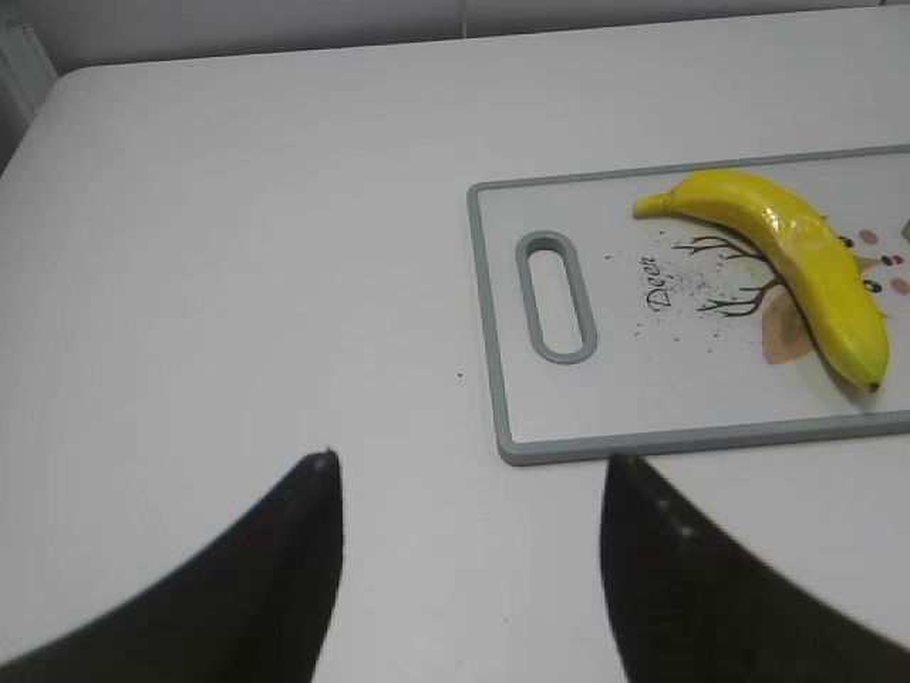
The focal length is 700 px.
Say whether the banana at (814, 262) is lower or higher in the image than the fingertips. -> higher
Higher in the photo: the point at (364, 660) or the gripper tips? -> the gripper tips
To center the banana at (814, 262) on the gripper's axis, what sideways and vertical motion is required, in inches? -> right by 8.0 and down by 1.5
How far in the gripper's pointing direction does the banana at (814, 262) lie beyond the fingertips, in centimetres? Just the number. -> 29.6
